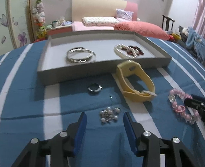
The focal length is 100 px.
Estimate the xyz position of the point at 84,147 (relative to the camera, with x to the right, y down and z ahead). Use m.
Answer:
(-0.023, 0.078, 0.105)

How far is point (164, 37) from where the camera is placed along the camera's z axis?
3.773ft

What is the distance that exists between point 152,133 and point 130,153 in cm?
5.6

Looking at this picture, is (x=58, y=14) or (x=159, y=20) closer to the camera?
(x=58, y=14)

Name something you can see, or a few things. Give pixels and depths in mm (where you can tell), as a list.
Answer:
- small ring (94,87)
- grey tray (72,74): 173 mm
- cream watch band (136,83)
- pearl string (120,50)

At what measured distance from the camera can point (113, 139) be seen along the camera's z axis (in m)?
0.116

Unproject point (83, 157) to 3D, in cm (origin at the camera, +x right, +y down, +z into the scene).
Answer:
(-2.3, 8.7, 9.6)

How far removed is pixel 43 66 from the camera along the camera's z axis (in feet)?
0.607

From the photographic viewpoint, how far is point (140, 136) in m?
0.071

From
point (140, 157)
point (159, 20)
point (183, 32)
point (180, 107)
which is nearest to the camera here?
point (140, 157)

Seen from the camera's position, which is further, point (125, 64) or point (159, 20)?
point (159, 20)

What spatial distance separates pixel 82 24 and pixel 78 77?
1.857 meters

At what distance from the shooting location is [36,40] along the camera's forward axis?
5.073 feet

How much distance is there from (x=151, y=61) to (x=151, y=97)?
10.6 centimetres

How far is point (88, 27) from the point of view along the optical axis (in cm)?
150.2

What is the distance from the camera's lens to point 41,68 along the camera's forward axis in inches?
6.67

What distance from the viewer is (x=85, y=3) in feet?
5.138

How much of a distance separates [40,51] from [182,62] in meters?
0.527
